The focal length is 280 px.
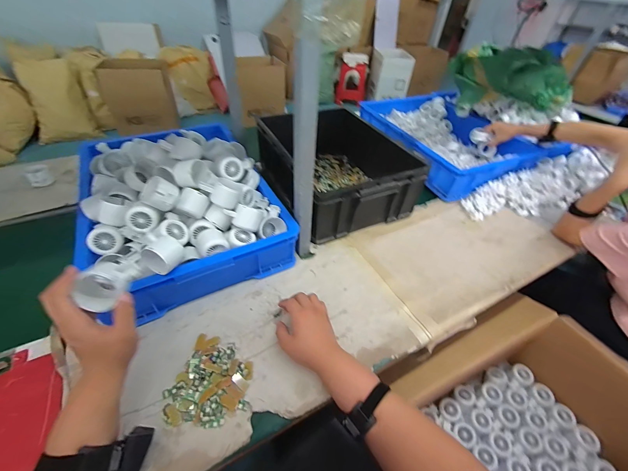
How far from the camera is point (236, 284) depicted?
2.104 feet

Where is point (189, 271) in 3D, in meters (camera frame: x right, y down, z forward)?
(-0.234, 0.069, 0.526)

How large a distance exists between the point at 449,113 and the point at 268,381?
132.4 cm

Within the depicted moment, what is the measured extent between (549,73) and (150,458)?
157.8 cm

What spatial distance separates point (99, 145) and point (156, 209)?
410 mm

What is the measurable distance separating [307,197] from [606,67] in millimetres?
2179

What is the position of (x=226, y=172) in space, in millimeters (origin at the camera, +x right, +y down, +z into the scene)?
(-200, -144, 639)

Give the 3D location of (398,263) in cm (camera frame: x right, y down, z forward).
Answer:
(21.1, 7.1, 70.4)

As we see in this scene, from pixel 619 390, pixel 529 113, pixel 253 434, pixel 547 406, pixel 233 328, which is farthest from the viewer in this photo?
pixel 529 113

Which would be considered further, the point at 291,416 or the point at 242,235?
the point at 242,235

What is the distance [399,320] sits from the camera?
1.960 ft

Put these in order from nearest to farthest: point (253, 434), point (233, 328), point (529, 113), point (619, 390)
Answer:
point (253, 434)
point (233, 328)
point (619, 390)
point (529, 113)

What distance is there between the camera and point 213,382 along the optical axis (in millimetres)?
481

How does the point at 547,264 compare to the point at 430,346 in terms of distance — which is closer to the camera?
the point at 430,346

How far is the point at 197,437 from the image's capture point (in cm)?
43.4

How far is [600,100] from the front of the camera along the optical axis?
1751 millimetres

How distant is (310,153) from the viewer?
0.52 meters

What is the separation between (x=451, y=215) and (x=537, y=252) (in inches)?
9.68

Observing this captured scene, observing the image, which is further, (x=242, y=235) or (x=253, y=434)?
(x=242, y=235)

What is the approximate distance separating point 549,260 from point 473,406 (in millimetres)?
467

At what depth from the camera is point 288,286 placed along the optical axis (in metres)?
0.64

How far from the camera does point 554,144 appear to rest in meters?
1.04

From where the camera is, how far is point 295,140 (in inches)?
19.96
